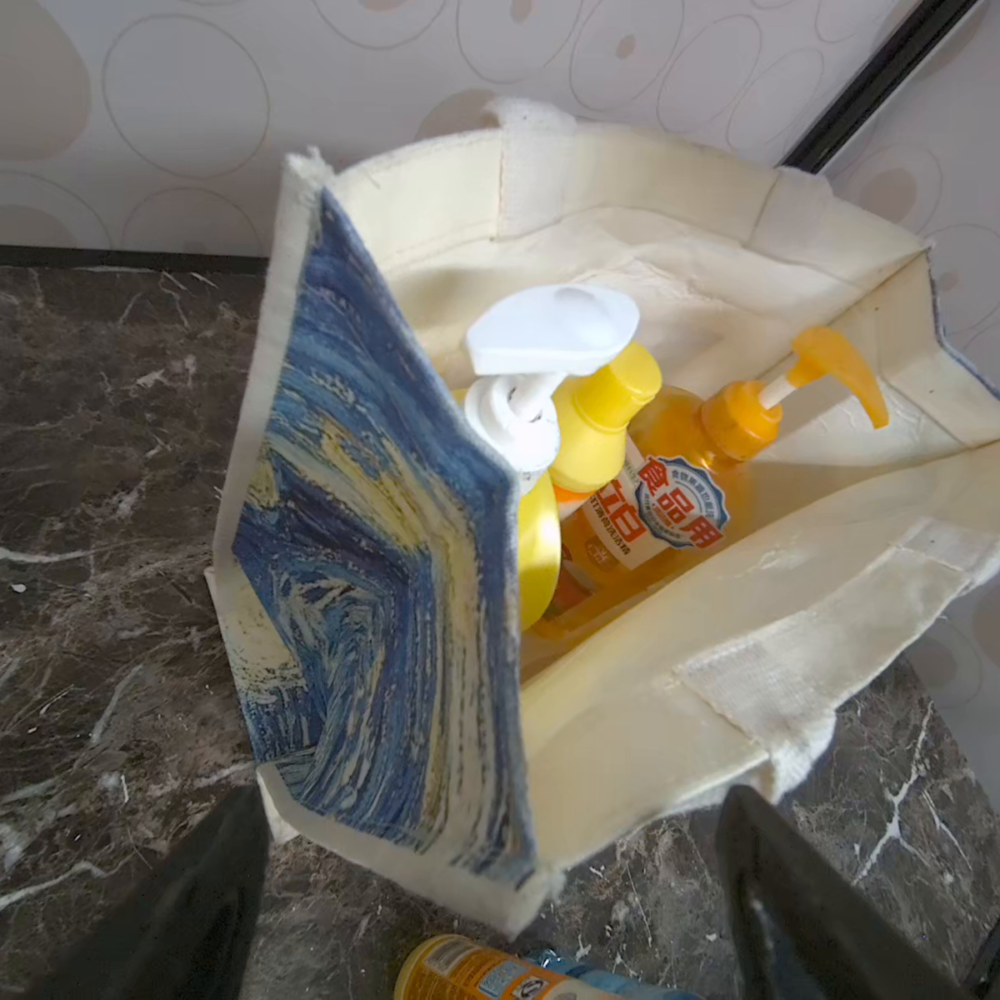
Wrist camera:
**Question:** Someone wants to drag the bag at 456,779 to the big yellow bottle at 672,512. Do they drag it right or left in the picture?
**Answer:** right

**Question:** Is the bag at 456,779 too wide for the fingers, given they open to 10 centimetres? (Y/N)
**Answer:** Y

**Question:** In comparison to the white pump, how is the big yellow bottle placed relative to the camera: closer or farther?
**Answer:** farther

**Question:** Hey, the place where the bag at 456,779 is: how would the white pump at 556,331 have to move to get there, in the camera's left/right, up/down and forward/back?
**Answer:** left by 2.3 centimetres; down by 9.4 centimetres; back by 1.8 centimetres

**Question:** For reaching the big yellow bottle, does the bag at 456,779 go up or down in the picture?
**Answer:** up

